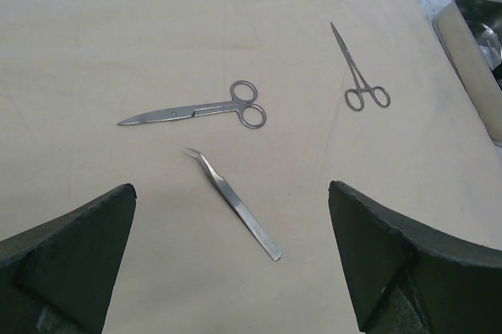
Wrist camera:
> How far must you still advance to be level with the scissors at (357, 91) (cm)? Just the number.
20.9
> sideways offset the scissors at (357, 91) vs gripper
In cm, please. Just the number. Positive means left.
-13.3
